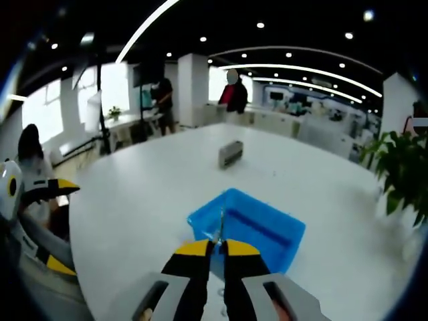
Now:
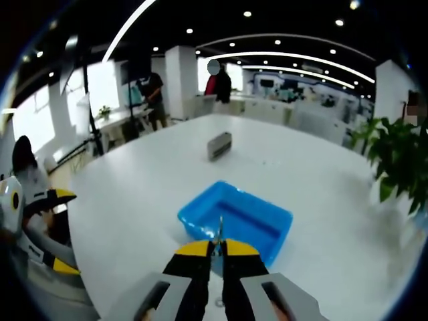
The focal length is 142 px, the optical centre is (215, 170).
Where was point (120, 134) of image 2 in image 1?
[128, 135]
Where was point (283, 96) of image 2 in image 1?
[292, 109]
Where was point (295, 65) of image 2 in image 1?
[305, 78]
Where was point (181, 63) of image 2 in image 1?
[193, 71]
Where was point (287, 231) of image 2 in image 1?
[298, 241]
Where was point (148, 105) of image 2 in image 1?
[159, 110]
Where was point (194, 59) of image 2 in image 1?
[206, 67]
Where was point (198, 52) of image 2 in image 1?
[210, 61]
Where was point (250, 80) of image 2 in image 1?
[260, 92]
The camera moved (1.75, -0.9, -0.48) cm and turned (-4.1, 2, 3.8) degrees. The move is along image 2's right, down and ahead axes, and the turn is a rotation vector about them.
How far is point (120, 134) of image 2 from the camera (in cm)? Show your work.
Same point in image 1: (128, 135)
Lens distortion: too large to triangulate
Depth ≈ 227.2 cm
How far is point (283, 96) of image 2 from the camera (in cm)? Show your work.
Same point in image 1: (292, 109)
Lens distortion: too large to triangulate
Depth ≈ 426.7 cm
